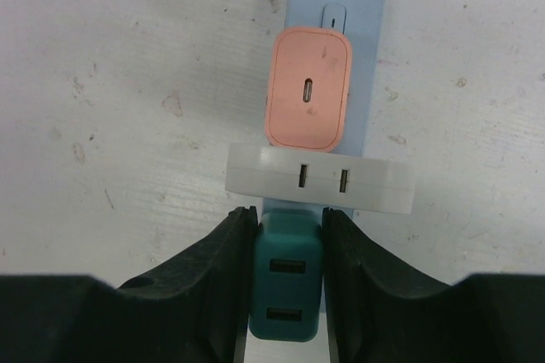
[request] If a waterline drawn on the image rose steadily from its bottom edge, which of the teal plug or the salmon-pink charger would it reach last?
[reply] the salmon-pink charger
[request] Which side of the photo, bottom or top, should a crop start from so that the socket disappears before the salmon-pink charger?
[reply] top
